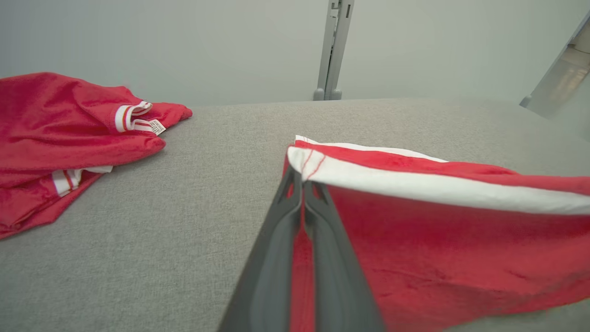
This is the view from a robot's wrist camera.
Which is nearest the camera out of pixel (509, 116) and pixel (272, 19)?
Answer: pixel (509, 116)
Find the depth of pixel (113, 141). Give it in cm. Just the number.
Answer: 25.9
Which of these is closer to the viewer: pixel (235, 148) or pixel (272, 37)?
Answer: pixel (235, 148)
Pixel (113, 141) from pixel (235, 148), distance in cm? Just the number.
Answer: 14.2
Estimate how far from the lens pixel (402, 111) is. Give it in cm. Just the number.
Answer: 44.6
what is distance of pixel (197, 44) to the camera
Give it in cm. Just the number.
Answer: 63.2
